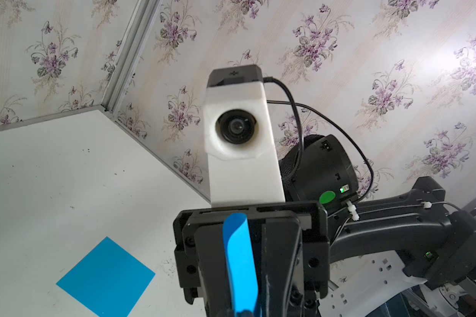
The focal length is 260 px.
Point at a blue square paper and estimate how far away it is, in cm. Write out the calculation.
Location: (108, 280)
Edge pixels: (81, 260), (136, 302)
Size in pixels = sqrt((136 - 81)^2 + (302 - 260)^2) = 69 px
Physical size: about 11.9 cm
Depth = focal length * physical size / size in pixels = 260 * 11.9 / 69 = 44.8 cm
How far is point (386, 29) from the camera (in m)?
0.637
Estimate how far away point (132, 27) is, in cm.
72.8
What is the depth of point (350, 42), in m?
0.662
